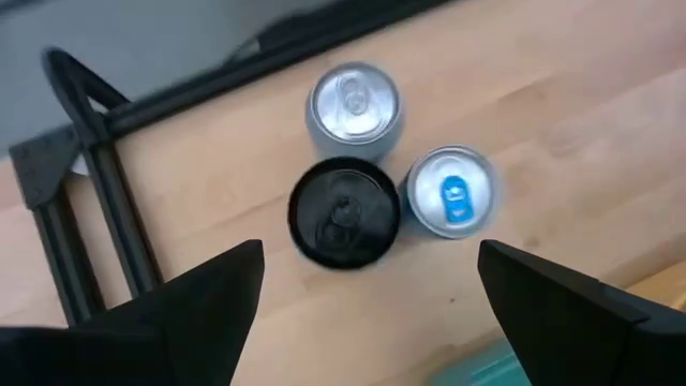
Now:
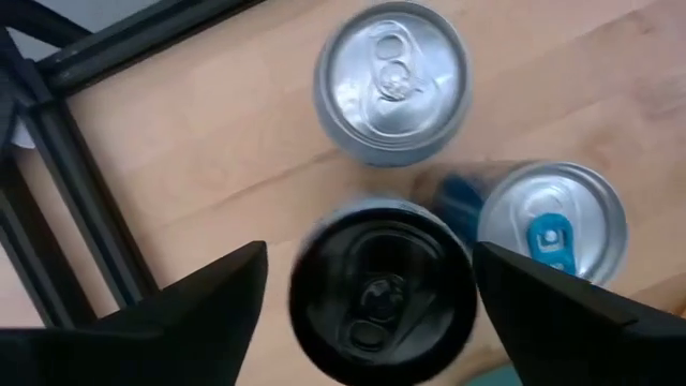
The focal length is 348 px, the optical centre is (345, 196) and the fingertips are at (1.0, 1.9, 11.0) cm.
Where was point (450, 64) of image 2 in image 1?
[389, 96]
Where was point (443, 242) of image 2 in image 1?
[379, 183]
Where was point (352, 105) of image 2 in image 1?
[330, 119]
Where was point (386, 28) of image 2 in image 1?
[349, 74]
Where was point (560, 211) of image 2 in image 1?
[459, 174]
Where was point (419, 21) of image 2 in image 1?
[369, 73]
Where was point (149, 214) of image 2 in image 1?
[168, 230]
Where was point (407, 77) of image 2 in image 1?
[363, 101]
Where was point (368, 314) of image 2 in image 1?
[335, 222]
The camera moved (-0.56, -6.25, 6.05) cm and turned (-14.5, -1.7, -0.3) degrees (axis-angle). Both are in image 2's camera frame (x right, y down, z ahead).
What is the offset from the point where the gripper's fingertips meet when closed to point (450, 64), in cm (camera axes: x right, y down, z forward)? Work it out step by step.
Same point in image 1: (389, 96)
Lens distortion: small
Without the rotation = (389, 96) rotated by (14.5, 1.7, 0.3) degrees = (406, -10)
Disparity in y = -10 - 64 = -74 px
Pixels from centre = -10 - 196 = -206 px
Depth = (focal length * move down - pixels from centre * move ahead) / disparity = (348 * (-6.25) - (-206) * 6.05) / (-74) = (-2175 - (-1246.3)) / (-74) = -928.7 / (-74) = 12.6 cm
Right of the camera = (x - centre x) * depth / focal length = (450 - 345) * 12.6 / 348 = 3.8 cm
Down from the camera = (y - centre y) * depth / focal length = (64 - 196) * 12.6 / 348 = -4.8 cm
Offset = (right, down, depth) - fingertips = (3.8, -4.8, 12.6) - (1.0, 1.9, 11.0) = (2.8, -6.7, 1.6) cm
Between the fingers? no
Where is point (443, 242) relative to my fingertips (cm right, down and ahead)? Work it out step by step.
Same point in image 1: (379, 183)
Lens distortion: small
Without the rotation = (379, 183) rotated by (14.5, 1.7, 0.3) degrees = (392, 92)
Disparity in y = 92 - 242 = -150 px
Pixels from centre = 92 - 196 = -104 px
Depth = (focal length * move down - pixels from centre * move ahead) / disparity = (348 * (-6.25) - (-104) * 6.05) / (-150) = (-2175 - (-629.2)) / (-150) = -1545.8 / (-150) = 10.3 cm
Right of the camera = (x - centre x) * depth / focal length = (443 - 345) * 10.3 / 348 = 2.9 cm
Down from the camera = (y - centre y) * depth / focal length = (242 - 196) * 10.3 / 348 = 1.4 cm
Offset = (right, down, depth) - fingertips = (2.9, 1.4, 10.3) - (1.0, 1.9, 11.0) = (1.9, -0.5, -0.7) cm
Between the fingers? yes
